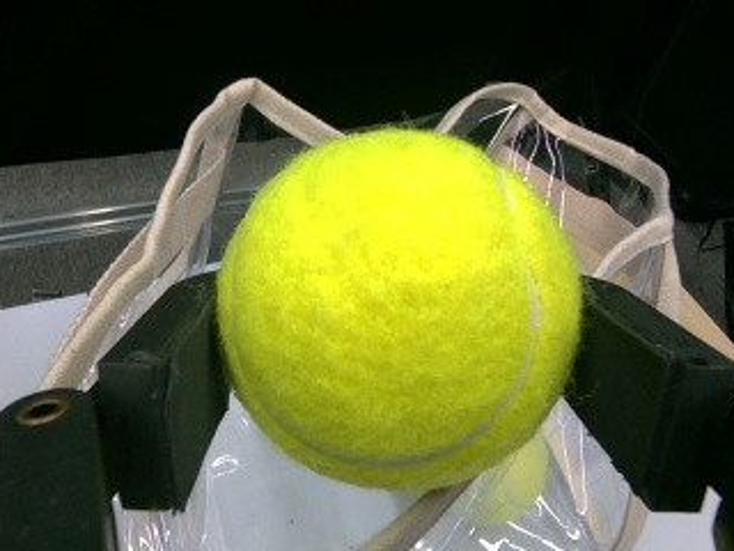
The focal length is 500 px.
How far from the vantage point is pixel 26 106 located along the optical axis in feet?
3.567

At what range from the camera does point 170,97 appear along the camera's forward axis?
118.1 cm

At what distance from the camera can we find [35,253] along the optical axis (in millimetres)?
1106

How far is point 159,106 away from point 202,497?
1.139m

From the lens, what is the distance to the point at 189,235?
0.205 meters

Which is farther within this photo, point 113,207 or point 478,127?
point 113,207

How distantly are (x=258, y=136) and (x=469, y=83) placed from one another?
0.605 metres

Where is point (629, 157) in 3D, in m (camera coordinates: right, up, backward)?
(0.146, 0.066, -0.281)

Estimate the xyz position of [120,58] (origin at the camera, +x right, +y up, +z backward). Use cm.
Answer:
(-53.9, 47.5, -106.6)

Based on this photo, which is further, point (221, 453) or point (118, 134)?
point (118, 134)

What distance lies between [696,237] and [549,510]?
1.408 m

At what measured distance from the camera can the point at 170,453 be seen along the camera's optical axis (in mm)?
66

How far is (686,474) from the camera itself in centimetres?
6.9

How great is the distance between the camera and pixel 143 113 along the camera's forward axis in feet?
3.919

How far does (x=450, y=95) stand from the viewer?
55.65 inches

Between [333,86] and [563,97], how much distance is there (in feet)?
2.017

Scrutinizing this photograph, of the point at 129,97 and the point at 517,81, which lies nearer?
the point at 129,97

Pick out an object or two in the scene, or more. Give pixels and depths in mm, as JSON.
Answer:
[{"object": "yellow tennis ball", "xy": [397, 304], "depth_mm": 54}]
